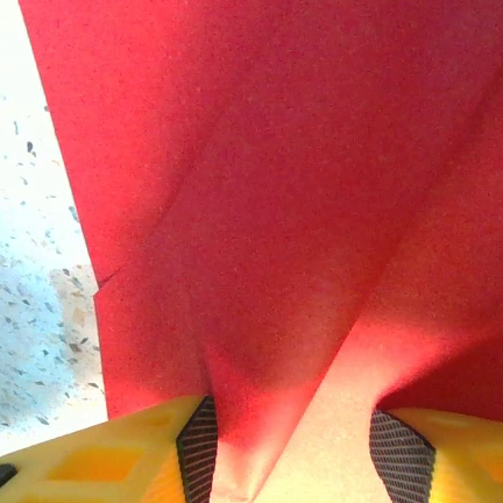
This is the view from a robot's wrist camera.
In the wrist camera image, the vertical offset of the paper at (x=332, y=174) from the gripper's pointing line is 5.2 centimetres up.
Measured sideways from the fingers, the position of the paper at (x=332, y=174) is 0.4 centimetres right.
